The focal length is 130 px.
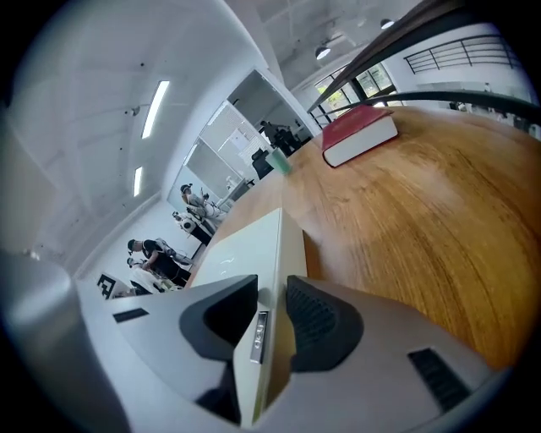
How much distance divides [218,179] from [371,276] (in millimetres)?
3666

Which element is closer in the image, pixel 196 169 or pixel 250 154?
pixel 250 154

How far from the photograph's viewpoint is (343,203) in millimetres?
184

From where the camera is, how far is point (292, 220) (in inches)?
7.89

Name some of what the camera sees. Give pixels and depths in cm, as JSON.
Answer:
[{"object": "book", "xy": [254, 245], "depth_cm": 15.8}]

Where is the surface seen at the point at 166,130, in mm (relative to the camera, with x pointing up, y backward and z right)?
(2203, -2457, -2799)

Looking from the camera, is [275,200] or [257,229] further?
[275,200]

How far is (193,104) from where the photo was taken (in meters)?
2.088

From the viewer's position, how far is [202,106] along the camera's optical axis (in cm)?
212.4

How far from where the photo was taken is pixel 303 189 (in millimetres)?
309

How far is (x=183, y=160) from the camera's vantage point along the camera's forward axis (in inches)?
118.57

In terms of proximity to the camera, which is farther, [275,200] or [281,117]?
[281,117]

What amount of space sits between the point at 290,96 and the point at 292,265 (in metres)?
2.883

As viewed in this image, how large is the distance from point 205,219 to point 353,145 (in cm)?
275.8

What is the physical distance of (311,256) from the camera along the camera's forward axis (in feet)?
0.536

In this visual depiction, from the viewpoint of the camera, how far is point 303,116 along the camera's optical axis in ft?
6.863

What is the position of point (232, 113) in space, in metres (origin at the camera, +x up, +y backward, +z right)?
(2.107, -2.231, -0.824)

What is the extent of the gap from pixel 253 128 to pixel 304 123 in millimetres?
1066
